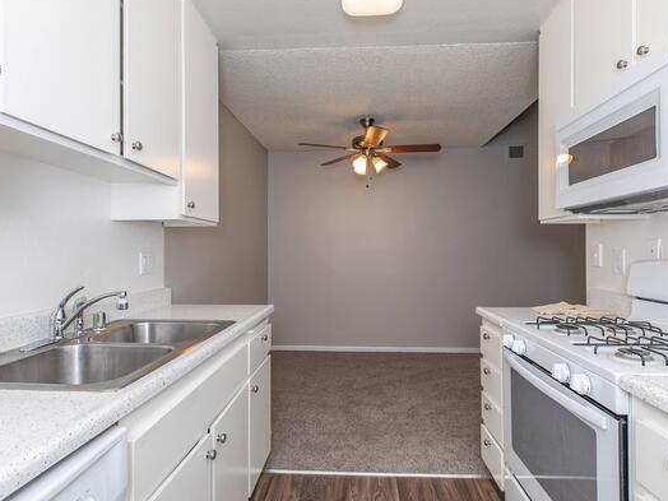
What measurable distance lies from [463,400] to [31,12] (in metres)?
3.23

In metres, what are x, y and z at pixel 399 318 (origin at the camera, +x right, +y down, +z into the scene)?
(0.79, 0.81, 4.65)

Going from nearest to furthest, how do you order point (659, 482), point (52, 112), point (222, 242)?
point (659, 482) < point (52, 112) < point (222, 242)

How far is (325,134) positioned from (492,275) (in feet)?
8.30

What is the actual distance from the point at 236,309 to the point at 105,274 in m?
0.62

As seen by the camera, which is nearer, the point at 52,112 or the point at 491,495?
the point at 52,112

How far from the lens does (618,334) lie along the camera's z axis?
134cm

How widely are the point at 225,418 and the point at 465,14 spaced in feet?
7.18

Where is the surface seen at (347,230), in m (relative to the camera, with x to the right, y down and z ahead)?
(0.17, -0.24, 4.72)

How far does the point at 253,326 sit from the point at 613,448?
1.39m

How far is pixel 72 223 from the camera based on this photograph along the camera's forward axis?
1.52 metres

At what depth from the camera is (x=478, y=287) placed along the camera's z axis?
4595mm

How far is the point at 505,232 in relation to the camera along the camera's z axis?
15.0 ft

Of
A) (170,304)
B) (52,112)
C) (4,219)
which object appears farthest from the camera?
(170,304)

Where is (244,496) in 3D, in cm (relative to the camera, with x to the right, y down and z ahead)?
(-38, 104, 164)

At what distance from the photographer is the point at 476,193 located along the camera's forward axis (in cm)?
460

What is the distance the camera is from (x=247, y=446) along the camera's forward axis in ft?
5.60

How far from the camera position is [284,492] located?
75.2 inches

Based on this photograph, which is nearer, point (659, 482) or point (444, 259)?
point (659, 482)

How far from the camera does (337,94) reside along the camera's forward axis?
300 centimetres

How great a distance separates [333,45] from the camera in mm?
2314

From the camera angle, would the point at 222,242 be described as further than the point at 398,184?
No

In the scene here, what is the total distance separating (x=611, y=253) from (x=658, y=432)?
1226 mm
